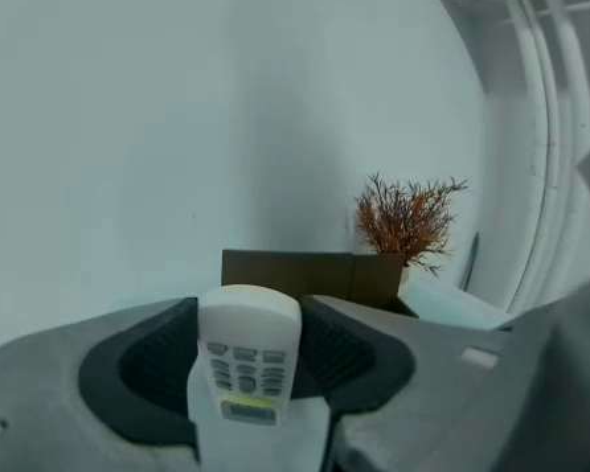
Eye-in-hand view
Operator: Give the depth of the surface at (420, 310) relative to the camera.
Robot: Looks like 41.8 centimetres.
Operator: Find the difference in distance from the camera, the surface at (359, 160) versus the surface at (265, 196).
Robot: It's 7.1 centimetres farther away.
Operator: Estimate, in the real 3D scene, the distance from the surface at (306, 56) to the surface at (289, 155).
Robot: 22.6 centimetres or so.
Operator: delta depth the surface at (306, 56) vs the surface at (117, 222)?
Robot: About 5.6 centimetres further away.
